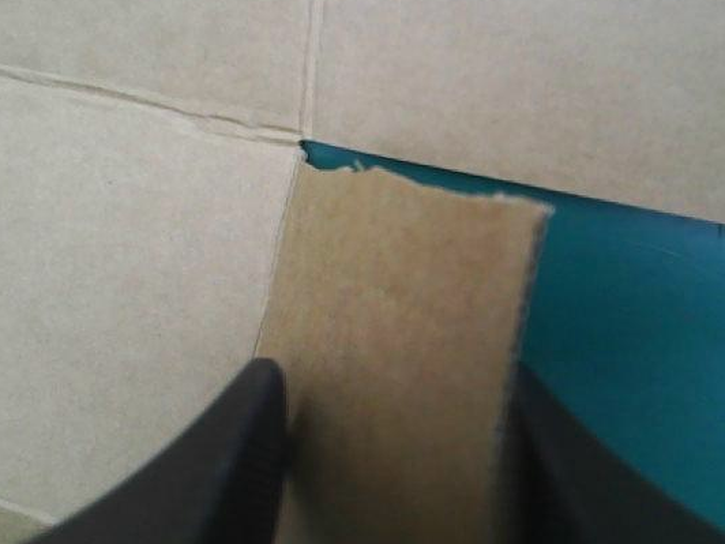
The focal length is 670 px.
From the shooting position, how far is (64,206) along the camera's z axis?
0.554 feet

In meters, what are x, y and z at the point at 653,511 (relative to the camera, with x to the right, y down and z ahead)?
(0.032, 0.026, 0.076)

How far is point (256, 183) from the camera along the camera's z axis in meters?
0.153

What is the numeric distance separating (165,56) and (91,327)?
0.072 metres

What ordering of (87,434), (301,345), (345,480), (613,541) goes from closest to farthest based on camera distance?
1. (613,541)
2. (345,480)
3. (301,345)
4. (87,434)

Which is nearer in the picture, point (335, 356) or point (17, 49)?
point (335, 356)

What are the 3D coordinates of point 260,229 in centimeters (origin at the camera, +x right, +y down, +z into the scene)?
(-2.4, -1.0, 15.6)

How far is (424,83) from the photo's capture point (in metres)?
0.136

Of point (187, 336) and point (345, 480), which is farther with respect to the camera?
point (187, 336)

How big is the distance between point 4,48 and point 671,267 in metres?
0.158

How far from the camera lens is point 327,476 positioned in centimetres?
10.9

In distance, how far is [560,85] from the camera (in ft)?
0.424

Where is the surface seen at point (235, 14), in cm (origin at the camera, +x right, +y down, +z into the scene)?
(-2.7, -5.5, 14.3)

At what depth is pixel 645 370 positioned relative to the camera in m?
0.141

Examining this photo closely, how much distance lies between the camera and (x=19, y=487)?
0.651 ft

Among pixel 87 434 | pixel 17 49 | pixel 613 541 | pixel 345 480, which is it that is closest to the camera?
pixel 613 541

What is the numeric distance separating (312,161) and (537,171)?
0.048 meters

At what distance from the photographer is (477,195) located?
140mm

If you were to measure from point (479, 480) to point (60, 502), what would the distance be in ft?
0.496

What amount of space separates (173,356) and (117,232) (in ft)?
0.111

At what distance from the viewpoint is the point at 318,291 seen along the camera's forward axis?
0.417 feet

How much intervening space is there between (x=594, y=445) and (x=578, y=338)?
54mm

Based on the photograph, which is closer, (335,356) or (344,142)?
(335,356)
